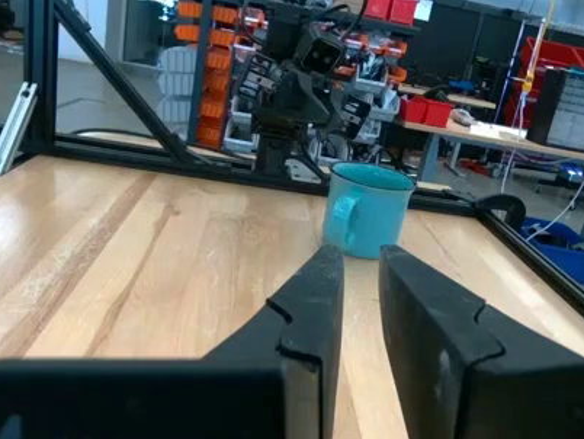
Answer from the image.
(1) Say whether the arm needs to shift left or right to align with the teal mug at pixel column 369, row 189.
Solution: right
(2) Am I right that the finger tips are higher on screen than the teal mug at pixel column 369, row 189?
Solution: no
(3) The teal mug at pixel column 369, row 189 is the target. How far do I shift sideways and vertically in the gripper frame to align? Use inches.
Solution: right by 2.2; down by 5.6
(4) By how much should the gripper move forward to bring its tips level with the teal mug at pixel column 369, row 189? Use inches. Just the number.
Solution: 16.0
